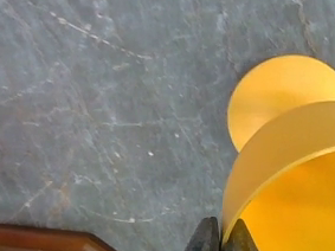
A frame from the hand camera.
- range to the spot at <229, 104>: 11.6 in
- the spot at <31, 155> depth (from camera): 15.0 in
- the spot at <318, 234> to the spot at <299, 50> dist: 5.5 in
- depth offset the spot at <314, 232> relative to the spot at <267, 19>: -4.1 in
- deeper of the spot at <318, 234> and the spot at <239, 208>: the spot at <318, 234>
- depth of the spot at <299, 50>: 11.1 in
